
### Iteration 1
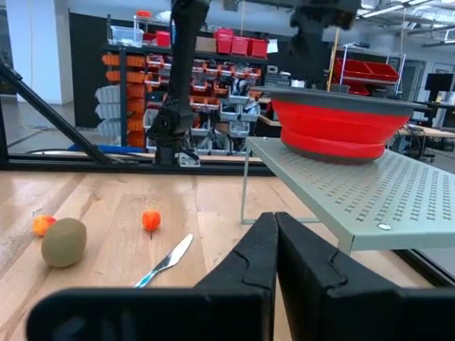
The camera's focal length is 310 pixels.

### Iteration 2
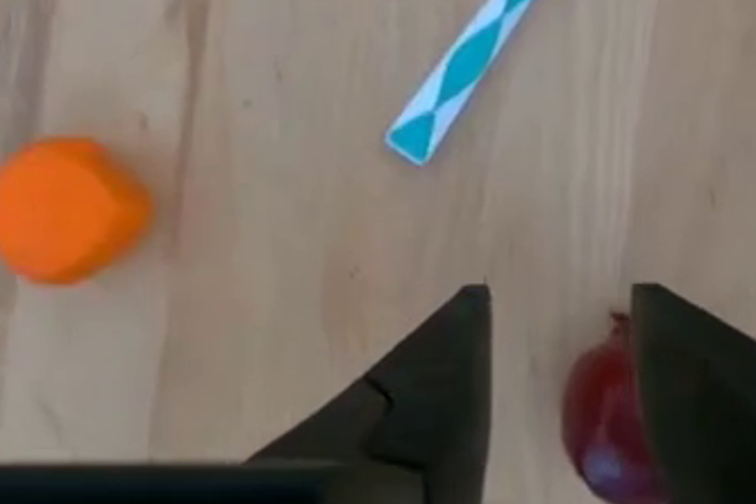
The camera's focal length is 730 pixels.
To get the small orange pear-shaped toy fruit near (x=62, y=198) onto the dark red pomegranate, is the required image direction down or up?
Down

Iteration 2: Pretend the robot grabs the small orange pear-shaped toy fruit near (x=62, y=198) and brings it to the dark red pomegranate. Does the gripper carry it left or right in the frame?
Right

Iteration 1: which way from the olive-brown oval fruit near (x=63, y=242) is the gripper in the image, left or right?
Right

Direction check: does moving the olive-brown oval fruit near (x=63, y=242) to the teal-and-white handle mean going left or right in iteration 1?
Right

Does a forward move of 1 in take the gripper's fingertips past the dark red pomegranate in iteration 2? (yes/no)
No

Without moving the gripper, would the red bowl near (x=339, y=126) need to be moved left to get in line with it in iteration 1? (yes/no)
Yes

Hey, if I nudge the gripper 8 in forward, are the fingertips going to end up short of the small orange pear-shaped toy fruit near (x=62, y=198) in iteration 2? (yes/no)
No

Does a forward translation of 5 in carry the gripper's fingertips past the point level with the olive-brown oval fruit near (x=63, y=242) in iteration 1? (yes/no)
No

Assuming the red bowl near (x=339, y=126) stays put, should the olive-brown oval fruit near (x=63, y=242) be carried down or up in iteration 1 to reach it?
Up

